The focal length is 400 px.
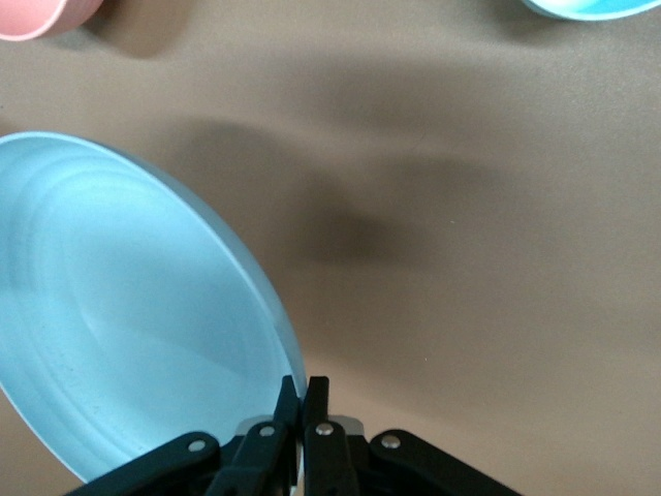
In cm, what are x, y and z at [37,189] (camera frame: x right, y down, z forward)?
(-12.7, -2.6, 17.0)

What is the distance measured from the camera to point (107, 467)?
0.711ft

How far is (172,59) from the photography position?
0.283 meters

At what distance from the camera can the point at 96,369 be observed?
213 millimetres

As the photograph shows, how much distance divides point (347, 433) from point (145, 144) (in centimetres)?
28.5

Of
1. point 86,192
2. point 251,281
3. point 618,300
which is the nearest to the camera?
point 251,281

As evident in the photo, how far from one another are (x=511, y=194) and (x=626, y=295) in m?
0.095

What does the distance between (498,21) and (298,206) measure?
0.168m

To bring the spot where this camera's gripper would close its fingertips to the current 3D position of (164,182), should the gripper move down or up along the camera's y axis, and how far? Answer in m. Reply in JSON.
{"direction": "up", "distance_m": 0.083}

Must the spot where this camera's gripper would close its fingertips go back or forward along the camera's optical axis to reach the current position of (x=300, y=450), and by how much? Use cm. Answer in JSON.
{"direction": "back", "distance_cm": 3.5}

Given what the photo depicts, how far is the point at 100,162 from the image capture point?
15.6 centimetres

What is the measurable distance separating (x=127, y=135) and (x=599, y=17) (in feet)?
1.046

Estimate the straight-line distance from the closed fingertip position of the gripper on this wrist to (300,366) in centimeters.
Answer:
2.1

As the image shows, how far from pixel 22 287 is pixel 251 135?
0.165 metres

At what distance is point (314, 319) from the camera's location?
32.8 cm

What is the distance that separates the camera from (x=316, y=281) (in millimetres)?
314

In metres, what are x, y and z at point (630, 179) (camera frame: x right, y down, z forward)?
(0.168, -0.040, 0.224)

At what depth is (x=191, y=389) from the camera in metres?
0.203

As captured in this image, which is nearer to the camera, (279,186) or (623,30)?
(623,30)

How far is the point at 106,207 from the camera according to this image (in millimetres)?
169

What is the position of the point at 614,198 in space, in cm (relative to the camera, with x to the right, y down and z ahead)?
(16.3, -3.0, 23.0)

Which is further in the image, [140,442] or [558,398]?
[558,398]

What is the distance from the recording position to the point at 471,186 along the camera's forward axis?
0.830 feet

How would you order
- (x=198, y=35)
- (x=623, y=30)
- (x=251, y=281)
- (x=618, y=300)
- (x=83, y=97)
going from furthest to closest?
(x=83, y=97) → (x=198, y=35) → (x=618, y=300) → (x=623, y=30) → (x=251, y=281)

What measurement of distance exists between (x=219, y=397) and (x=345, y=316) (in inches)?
5.47

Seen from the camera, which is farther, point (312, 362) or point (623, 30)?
point (312, 362)

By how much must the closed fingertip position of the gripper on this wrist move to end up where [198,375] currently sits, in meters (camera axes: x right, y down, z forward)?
(-0.056, 0.003, 0.035)
